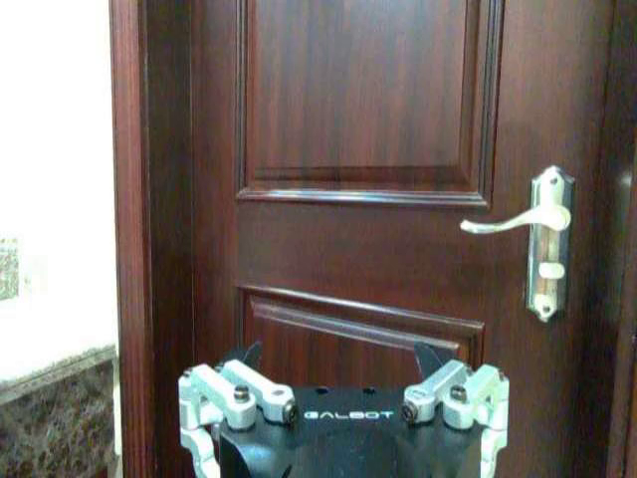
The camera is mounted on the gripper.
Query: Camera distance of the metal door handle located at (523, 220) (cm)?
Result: 39.3 cm
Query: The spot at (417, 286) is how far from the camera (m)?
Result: 0.501 m
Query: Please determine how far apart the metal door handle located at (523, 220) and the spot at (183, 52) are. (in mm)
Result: 632 mm
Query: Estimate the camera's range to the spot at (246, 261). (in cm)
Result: 63.8 cm
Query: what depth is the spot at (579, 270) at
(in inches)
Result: 16.0 in
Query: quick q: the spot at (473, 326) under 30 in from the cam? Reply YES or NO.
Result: YES
